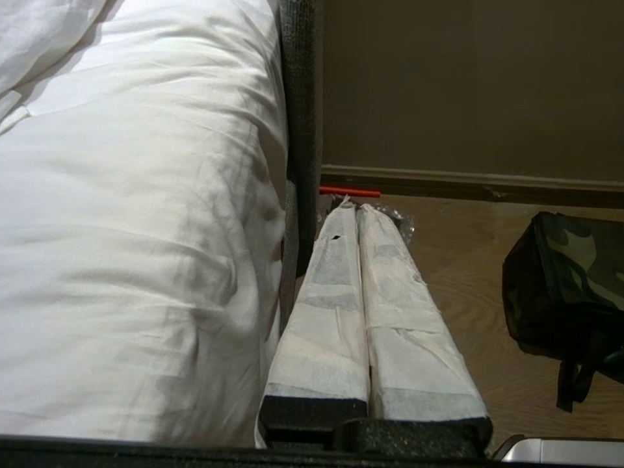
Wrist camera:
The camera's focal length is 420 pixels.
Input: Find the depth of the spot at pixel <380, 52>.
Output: 79 centimeters
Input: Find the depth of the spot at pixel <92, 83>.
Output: 35 centimeters
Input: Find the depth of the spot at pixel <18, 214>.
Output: 26 centimeters
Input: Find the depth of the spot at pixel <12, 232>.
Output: 25 centimeters
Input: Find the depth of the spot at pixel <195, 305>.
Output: 26 centimeters
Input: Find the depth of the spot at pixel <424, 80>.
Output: 82 centimeters
